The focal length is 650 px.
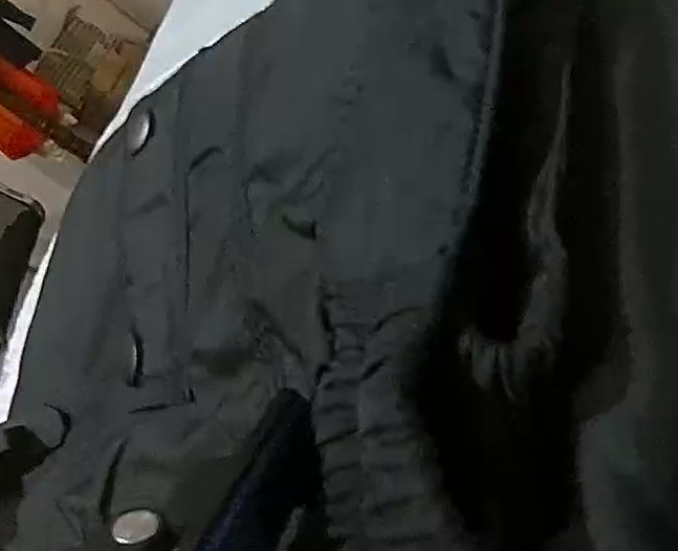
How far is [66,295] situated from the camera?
0.935 feet

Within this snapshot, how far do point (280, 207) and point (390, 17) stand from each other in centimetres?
5.0

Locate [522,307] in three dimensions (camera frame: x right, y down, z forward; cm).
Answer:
(3.0, 0.5, 10.1)

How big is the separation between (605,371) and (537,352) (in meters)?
0.014

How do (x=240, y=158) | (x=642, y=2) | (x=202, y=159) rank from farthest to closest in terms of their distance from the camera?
(x=202, y=159) → (x=240, y=158) → (x=642, y=2)

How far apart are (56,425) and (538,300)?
22.3cm

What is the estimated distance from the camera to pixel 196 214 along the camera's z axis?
0.628ft

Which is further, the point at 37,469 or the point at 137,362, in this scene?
the point at 37,469

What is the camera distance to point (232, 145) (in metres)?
0.181

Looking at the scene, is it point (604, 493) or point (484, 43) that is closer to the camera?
point (604, 493)

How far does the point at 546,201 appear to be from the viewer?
0.343 ft

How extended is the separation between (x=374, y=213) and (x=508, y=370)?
0.122ft

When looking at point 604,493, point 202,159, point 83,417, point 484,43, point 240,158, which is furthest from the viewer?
point 83,417

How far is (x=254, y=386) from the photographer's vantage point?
0.507 ft

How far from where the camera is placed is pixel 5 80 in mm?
1998

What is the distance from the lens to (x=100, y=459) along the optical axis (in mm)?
210

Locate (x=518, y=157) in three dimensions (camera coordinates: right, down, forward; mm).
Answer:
(31, -21, 109)

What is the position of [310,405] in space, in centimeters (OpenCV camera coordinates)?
(-0.6, 2.3, 11.2)

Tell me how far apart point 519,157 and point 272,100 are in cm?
8.0

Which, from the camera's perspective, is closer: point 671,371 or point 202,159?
point 671,371

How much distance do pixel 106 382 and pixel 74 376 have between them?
0.114 ft

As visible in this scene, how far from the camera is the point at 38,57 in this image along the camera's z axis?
196.4cm

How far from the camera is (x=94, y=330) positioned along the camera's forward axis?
0.813 ft
